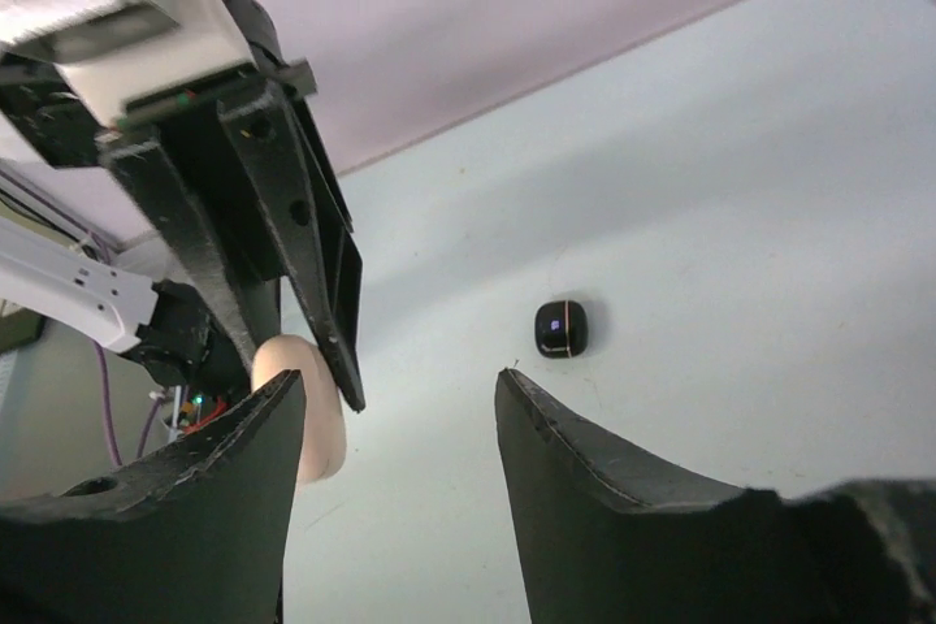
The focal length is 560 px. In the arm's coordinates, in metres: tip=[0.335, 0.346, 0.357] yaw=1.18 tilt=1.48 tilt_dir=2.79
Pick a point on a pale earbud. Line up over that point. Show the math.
Pale earbud: pixel (285, 354)
Spot straight below the gripper: (573, 571)
Error right in the picture ≈ -0.050 m
Error up in the picture ≈ 0.028 m
Picture right, in the arm's axes = (cos(yaw), sin(yaw)) = (cos(1.18), sin(1.18)) = (0.381, 0.925)
Picture up, in the arm's axes = (-sin(yaw), cos(yaw)) = (-0.925, 0.381)
Move = error right × picture right + error up × picture up = -0.050 × (0.381, 0.925) + 0.028 × (-0.925, 0.381) = (-0.045, -0.036) m
Target = tip + move = (0.335, 0.346) + (-0.045, -0.036) = (0.290, 0.310) m
Distance to move = √((-0.045)² + (-0.036)²) = 0.058 m
Lined up before the move (within 0.02 m)? 0.058 ≥ 0.02, so no
